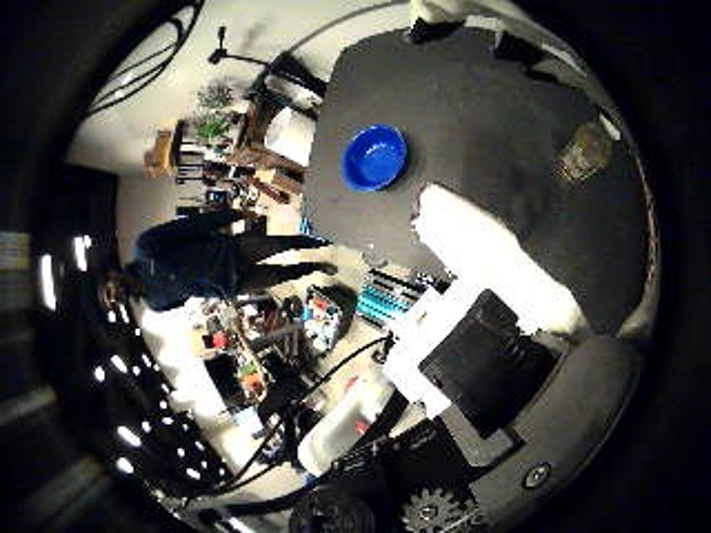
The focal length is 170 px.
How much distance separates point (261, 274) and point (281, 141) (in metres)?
0.889

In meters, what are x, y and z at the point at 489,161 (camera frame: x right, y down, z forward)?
(0.281, -0.211, 0.255)

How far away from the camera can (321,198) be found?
55.0cm

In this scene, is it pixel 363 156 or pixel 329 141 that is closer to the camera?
pixel 363 156

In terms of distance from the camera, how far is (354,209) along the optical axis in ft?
1.555

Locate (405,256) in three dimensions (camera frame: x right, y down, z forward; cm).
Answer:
(12.4, -1.5, 39.9)

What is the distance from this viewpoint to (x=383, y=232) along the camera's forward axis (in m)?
0.428

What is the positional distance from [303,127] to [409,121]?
0.791 meters

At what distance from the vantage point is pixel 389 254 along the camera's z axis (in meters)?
0.423

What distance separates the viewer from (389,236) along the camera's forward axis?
16.47 inches

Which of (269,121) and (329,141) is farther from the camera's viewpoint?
(269,121)

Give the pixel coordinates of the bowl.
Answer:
[374,156]

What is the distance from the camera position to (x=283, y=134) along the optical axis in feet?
2.572

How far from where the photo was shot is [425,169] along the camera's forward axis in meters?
0.345

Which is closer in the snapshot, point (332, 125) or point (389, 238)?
point (389, 238)

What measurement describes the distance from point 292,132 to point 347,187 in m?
0.708

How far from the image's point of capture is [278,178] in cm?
155.8

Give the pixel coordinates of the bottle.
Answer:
(585, 152)

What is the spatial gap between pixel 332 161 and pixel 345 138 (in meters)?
0.085
